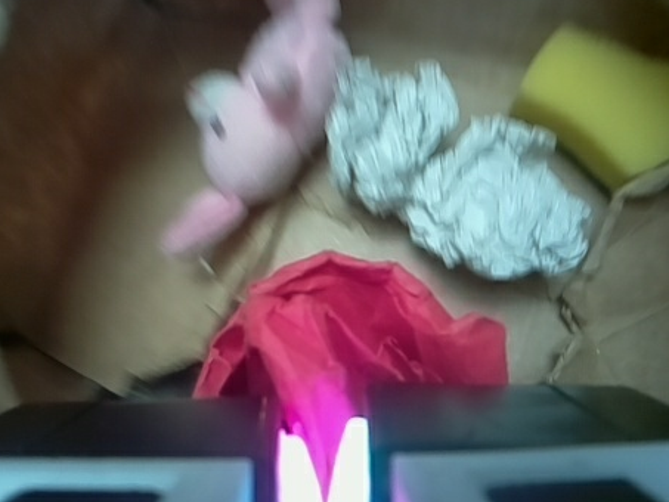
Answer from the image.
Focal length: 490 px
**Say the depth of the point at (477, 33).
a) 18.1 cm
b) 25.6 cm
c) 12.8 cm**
a

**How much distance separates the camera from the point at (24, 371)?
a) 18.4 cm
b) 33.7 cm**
a

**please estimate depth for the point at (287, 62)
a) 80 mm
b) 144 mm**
b

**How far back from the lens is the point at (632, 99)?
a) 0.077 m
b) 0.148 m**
b

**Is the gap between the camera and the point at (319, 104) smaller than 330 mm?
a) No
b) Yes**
b

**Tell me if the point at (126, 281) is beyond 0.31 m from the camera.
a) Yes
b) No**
b

